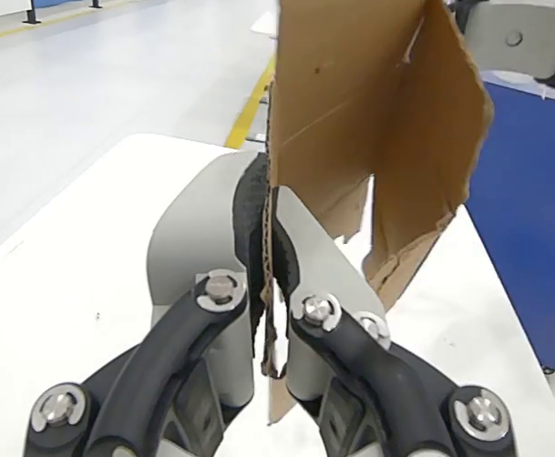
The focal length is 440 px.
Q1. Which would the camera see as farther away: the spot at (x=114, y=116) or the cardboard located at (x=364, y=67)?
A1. the spot at (x=114, y=116)

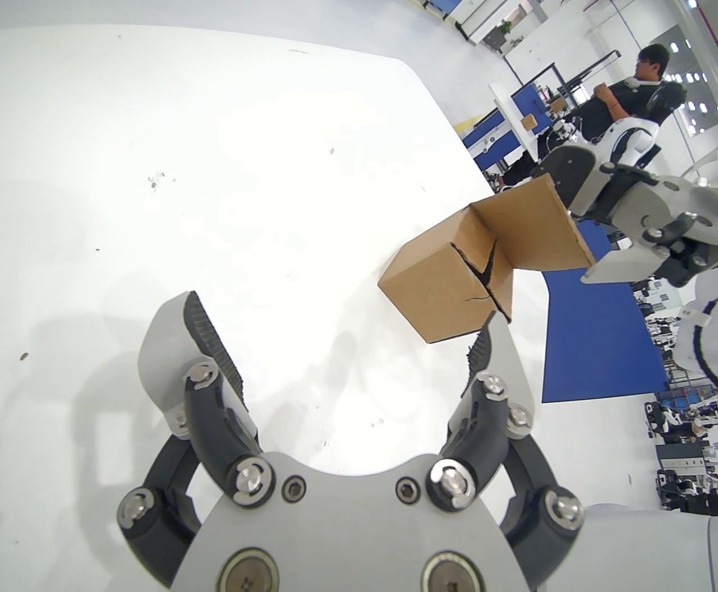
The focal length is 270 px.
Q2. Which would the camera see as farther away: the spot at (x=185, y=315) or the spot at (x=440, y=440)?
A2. the spot at (x=440, y=440)

